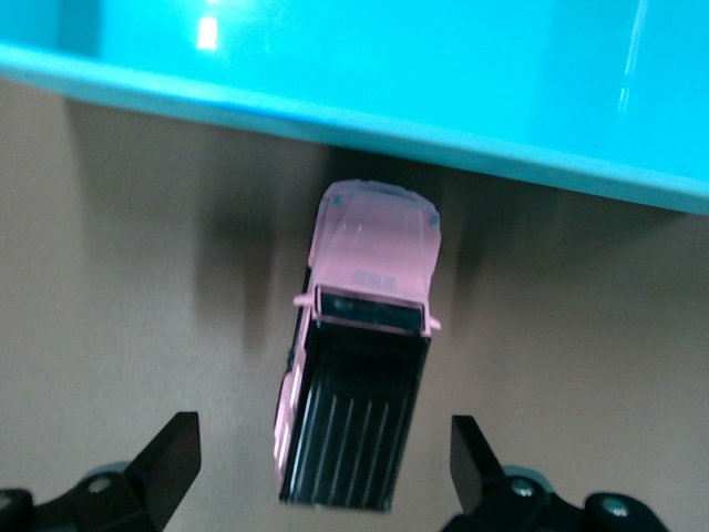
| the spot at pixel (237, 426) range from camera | 20.4cm. |
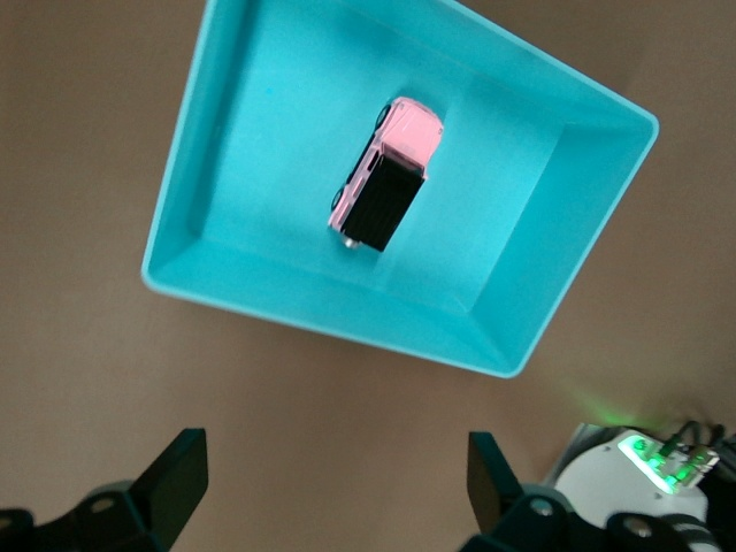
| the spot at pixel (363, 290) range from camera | 43.6cm. |
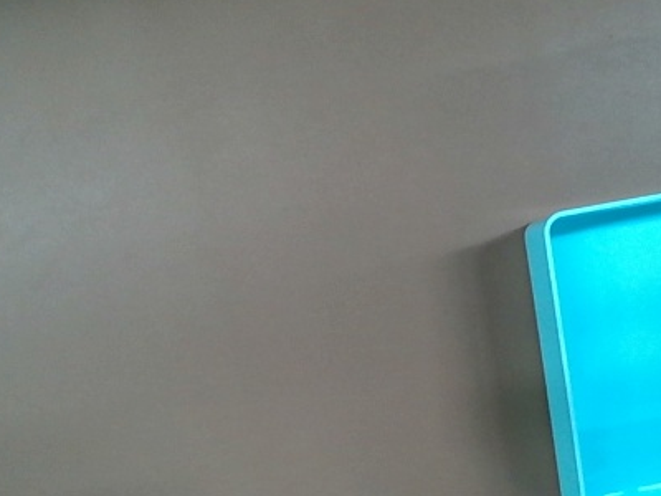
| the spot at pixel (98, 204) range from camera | 58.4cm. |
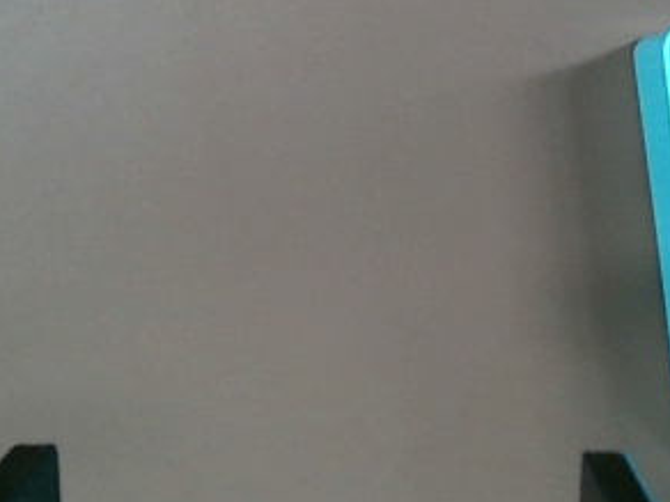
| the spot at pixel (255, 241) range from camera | 59.5cm. |
